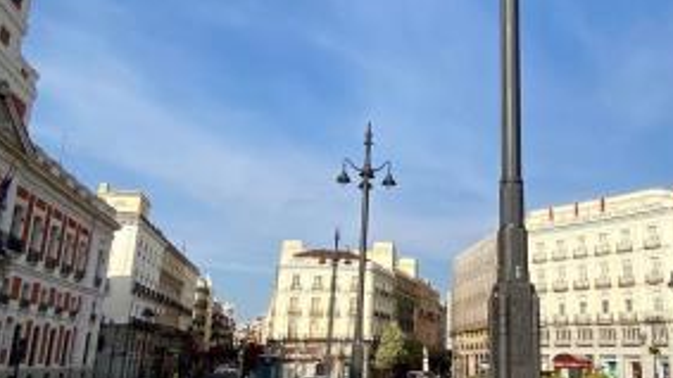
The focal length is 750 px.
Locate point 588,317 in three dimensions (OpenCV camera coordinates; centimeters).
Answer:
(2295, 1165, 6670)

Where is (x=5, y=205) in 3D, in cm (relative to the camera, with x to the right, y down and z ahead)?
(-1586, 55, 4139)

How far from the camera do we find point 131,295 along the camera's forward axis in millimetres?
74518

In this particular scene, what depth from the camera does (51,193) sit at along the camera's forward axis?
158ft

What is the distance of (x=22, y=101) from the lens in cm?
4646

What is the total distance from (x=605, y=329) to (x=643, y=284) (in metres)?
5.45

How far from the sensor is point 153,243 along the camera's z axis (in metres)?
83.1

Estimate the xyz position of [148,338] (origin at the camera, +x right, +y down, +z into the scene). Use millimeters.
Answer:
(-17332, 14102, 80116)

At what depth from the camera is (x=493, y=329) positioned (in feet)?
23.0

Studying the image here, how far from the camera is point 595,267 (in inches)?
2626

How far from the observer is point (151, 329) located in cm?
7839

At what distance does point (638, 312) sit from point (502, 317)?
2408 inches

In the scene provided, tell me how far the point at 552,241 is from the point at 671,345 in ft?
50.3

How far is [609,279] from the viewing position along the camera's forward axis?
65.3 meters

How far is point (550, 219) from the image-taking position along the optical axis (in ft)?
237

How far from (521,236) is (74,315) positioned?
51.5 m
